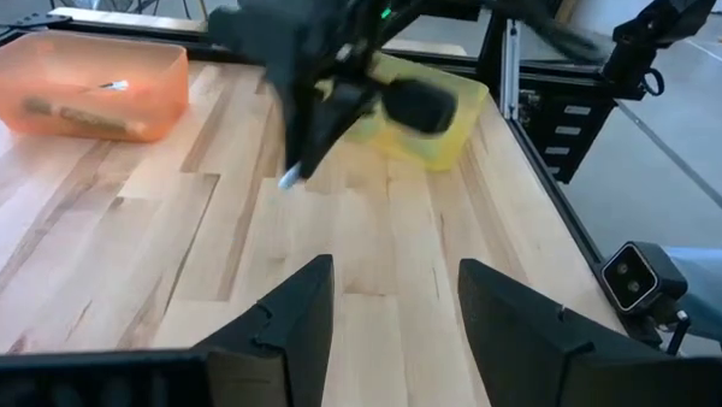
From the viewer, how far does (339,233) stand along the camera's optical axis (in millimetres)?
364

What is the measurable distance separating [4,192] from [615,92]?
2.830 ft

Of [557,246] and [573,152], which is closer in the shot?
[557,246]

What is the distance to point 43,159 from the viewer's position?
1.311ft

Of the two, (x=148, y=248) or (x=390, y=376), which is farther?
(x=148, y=248)

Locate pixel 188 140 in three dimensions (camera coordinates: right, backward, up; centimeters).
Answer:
(-20.0, -45.2, 7.3)

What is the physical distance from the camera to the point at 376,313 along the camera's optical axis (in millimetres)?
303

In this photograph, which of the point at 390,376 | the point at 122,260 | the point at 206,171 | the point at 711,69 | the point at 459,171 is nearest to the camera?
the point at 390,376

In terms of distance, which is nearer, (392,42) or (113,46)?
(113,46)

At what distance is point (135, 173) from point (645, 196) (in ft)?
7.874

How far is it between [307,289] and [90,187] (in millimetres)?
387

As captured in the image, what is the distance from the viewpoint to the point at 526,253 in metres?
0.368

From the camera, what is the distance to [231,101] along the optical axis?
20.77 inches

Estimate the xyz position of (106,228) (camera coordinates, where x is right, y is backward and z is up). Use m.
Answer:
(-0.222, -0.340, -0.022)

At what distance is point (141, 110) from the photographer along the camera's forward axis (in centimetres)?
41.8

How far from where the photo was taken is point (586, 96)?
0.676 meters

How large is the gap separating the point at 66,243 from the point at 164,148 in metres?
0.149

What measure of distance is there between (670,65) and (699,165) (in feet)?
6.344

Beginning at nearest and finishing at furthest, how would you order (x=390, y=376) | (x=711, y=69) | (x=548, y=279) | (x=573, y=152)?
(x=390, y=376)
(x=548, y=279)
(x=573, y=152)
(x=711, y=69)

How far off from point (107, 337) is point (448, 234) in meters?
0.289

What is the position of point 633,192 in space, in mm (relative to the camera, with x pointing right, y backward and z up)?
(1472, -2068, 62)

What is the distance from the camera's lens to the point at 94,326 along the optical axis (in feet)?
0.890

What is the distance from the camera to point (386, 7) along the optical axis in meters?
0.260
